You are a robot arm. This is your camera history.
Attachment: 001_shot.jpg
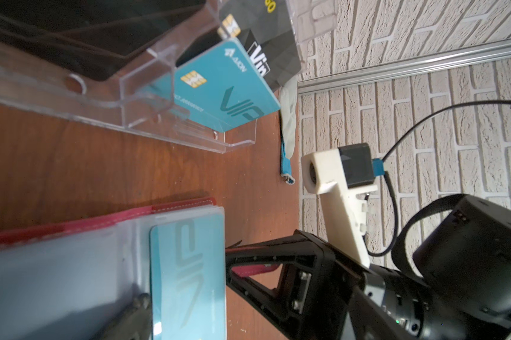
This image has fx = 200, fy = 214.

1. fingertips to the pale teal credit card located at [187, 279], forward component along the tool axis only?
About 0.020 metres.
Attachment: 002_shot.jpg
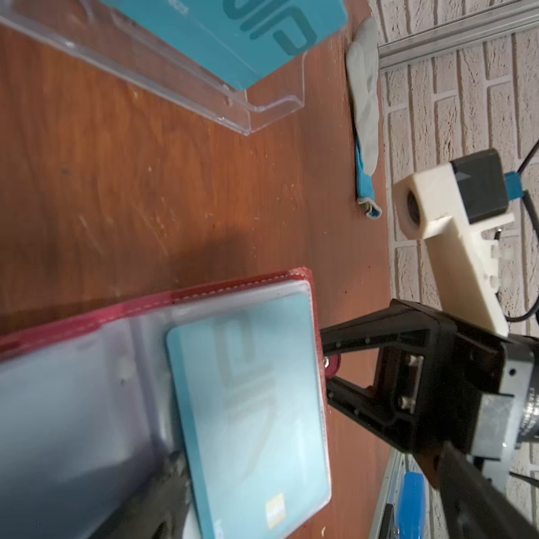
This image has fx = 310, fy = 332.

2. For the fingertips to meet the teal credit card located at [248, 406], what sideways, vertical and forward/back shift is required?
0.020 metres to the left, 0.012 metres up, 0.011 metres forward.
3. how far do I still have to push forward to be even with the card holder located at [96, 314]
About 0.007 metres.
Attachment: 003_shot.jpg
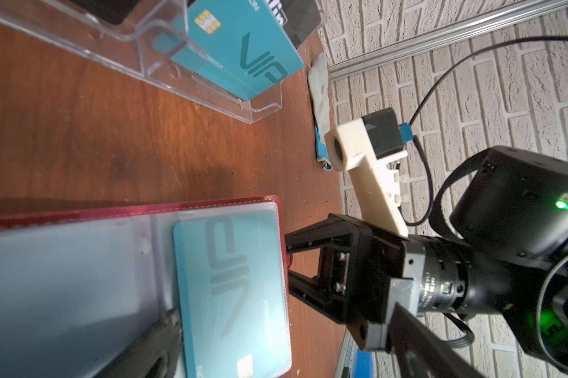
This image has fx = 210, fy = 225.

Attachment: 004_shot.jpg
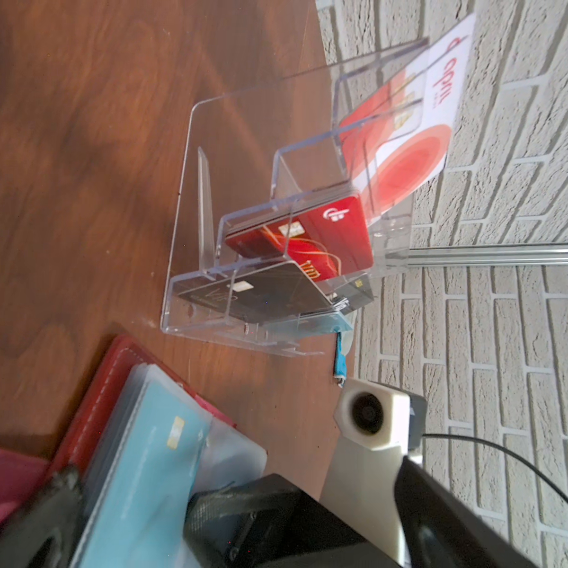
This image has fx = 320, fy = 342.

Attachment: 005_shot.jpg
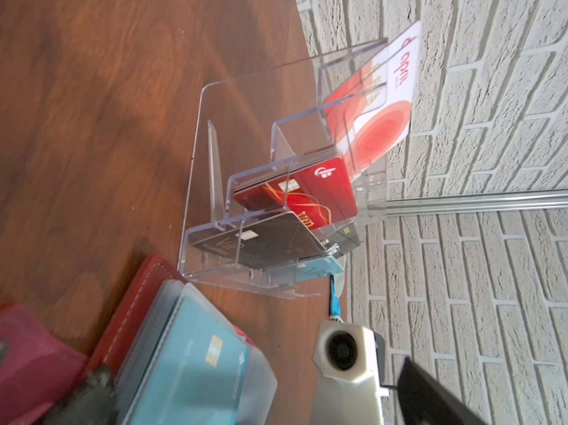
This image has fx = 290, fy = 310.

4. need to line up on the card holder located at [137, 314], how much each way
0.047 metres to the left, 0.002 metres up.
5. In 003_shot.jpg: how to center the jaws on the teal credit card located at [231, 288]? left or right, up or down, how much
0.027 metres to the left, 0.002 metres up.
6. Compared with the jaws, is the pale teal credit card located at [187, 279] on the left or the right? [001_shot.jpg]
Left.
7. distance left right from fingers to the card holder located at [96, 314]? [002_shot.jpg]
0.055 metres to the left.
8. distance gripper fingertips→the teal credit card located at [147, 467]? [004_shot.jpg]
About 0.038 metres.
